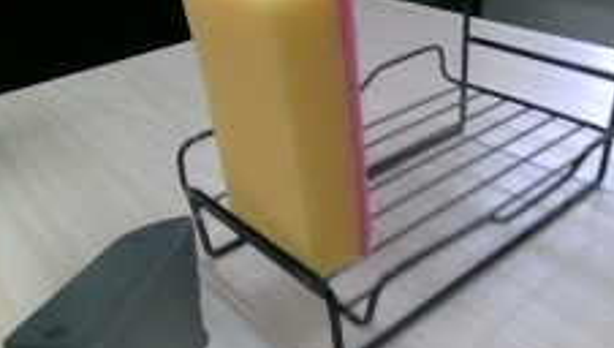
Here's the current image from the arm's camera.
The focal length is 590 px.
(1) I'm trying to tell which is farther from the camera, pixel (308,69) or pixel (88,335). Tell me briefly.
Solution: That would be pixel (308,69).
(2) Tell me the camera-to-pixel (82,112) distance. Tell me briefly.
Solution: Looks like 50.0 cm.
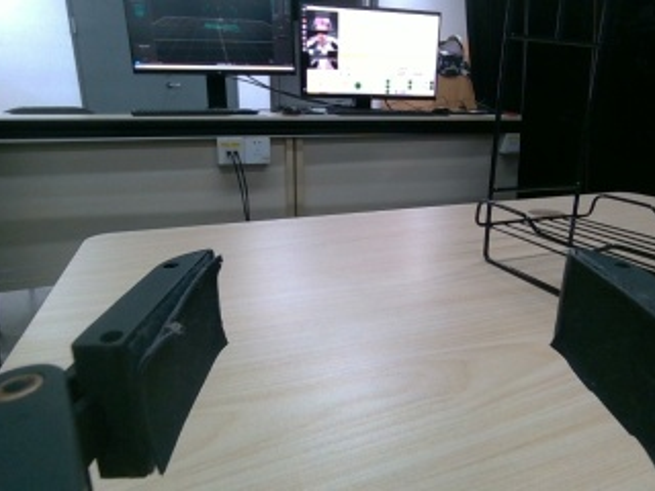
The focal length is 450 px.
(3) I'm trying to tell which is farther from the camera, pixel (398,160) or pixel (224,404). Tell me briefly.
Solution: That would be pixel (398,160).
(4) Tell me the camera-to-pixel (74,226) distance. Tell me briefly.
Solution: Looks like 127.7 cm.
